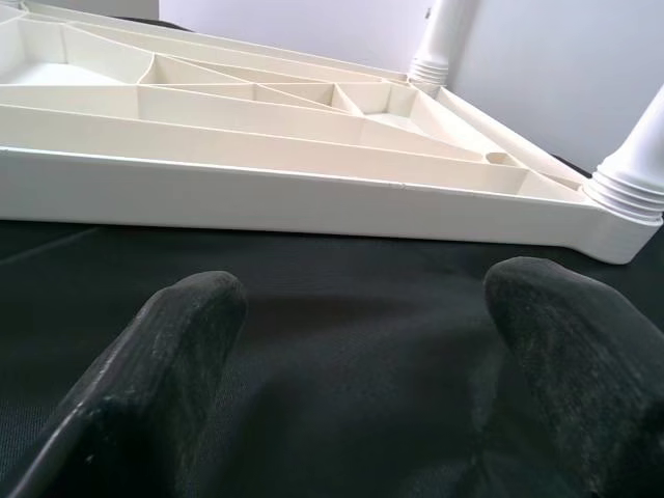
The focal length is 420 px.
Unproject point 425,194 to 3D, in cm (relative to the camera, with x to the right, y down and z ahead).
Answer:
(4.2, -2.1, 18.8)

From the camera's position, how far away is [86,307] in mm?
136

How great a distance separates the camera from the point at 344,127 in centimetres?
25.3

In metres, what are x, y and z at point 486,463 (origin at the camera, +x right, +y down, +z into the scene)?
(0.044, 0.063, 0.118)

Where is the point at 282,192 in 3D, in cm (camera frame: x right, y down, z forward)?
(-2.0, -2.1, 17.3)

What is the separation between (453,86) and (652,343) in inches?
20.66

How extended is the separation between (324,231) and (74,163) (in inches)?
3.98

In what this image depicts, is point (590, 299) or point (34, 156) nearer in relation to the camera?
point (590, 299)

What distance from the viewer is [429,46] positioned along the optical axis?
0.53 m

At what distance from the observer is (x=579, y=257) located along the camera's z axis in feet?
0.75

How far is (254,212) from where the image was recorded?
177mm

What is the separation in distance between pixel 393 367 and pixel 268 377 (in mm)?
45

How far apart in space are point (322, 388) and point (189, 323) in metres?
0.07

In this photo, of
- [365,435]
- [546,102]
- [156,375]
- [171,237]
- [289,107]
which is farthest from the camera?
[546,102]

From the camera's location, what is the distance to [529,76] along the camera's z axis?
0.48 metres

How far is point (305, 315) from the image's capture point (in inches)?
6.07

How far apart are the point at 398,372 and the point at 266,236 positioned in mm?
81

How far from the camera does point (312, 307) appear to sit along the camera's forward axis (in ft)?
0.52

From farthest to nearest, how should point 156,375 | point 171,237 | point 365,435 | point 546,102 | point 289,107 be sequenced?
1. point 546,102
2. point 289,107
3. point 171,237
4. point 365,435
5. point 156,375

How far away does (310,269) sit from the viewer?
0.18 metres

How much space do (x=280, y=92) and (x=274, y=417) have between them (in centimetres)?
21.7

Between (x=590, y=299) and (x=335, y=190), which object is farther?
(x=335, y=190)

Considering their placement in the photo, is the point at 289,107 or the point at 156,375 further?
the point at 289,107
